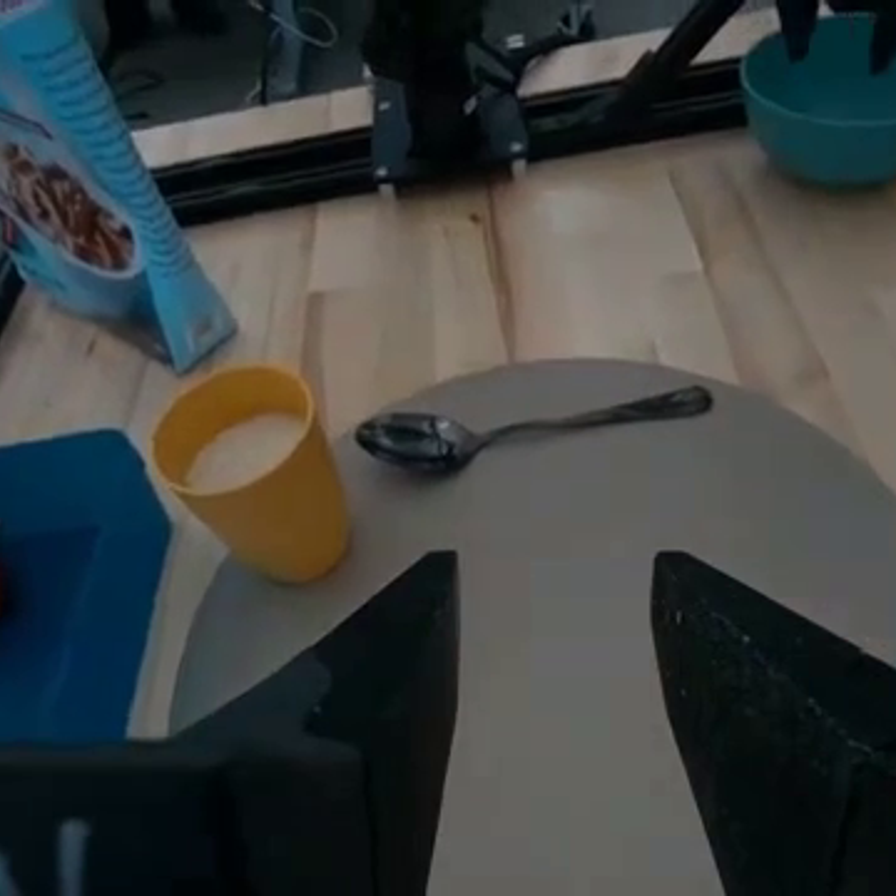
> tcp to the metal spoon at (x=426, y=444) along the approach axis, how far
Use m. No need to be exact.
Approx. 0.33 m.
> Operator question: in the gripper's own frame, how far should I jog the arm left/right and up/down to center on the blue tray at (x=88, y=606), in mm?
Aligning the claw with the blue tray at (x=88, y=606) in the tool frame takes 201 mm left and 138 mm down.
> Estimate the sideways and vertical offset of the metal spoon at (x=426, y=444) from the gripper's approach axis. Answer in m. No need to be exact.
It's 0.05 m left and 0.09 m down in the gripper's frame.
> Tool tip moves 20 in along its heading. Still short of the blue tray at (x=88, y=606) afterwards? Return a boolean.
False
